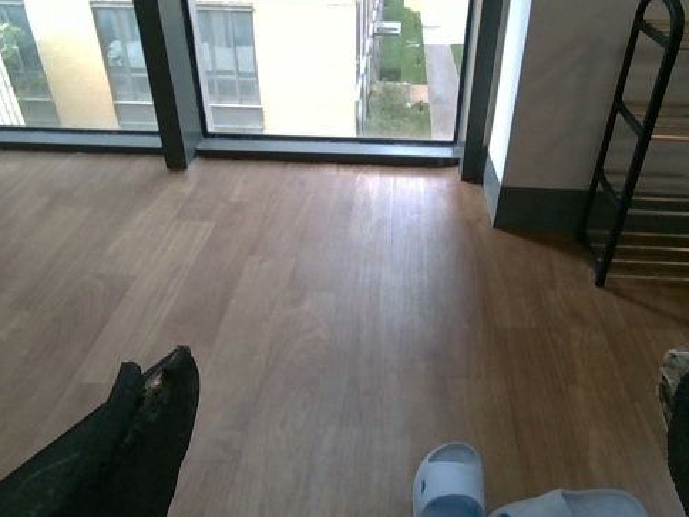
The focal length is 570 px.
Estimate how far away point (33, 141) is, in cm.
161.0
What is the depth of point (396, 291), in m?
1.057
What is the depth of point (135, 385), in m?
0.086
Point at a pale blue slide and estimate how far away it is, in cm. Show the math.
Pixel: (450, 473)
Edge pixels: (413, 512), (483, 512)
Apparent span = 483 - 413 = 70 px
Actual span ≈ 8.1 cm
Depth = focal length · actual span / apparent span = 570 · 8.1 / 70 = 66.0 cm
